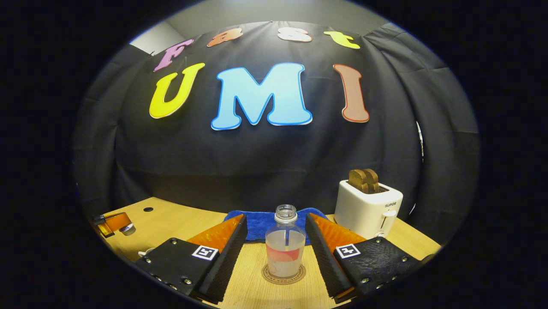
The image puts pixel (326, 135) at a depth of 40 cm.
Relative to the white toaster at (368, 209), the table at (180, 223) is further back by 10 cm.
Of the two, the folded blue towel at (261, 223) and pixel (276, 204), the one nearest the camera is the folded blue towel at (261, 223).
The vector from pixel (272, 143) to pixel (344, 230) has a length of 34 cm.
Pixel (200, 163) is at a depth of 42 cm.
